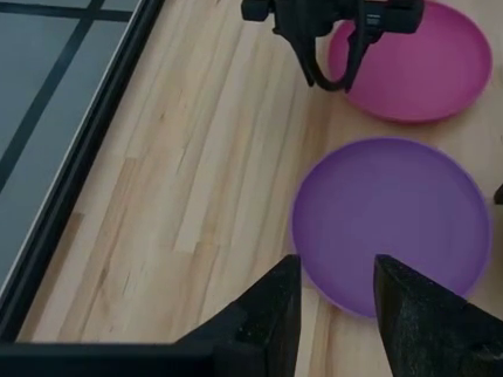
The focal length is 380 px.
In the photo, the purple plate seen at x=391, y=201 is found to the right of the gripper.
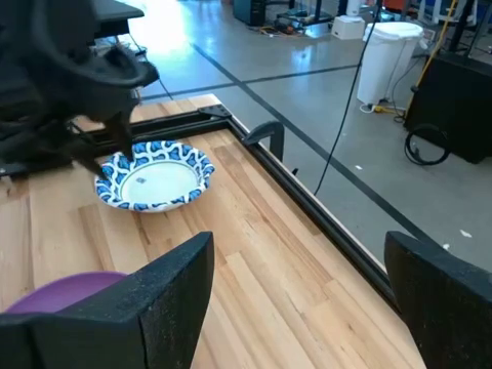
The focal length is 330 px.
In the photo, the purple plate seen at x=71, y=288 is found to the left of the gripper.
